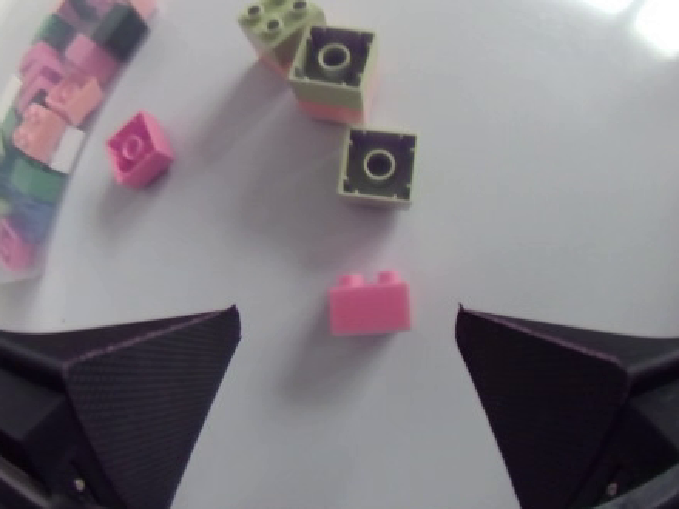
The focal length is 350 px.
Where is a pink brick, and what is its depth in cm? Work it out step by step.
Position in the image: (369, 306)
Endpoints: (329, 306), (409, 301)
Size in pixels = √((409 - 329)² + (306 - 301)²) = 80 px
Actual size ≈ 3.1 cm
Distance = focal length · actual size / size in pixels = 350 · 3.1 / 80 = 13.6 cm
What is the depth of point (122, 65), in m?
0.191
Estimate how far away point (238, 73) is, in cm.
18.3
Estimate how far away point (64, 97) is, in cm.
15.5
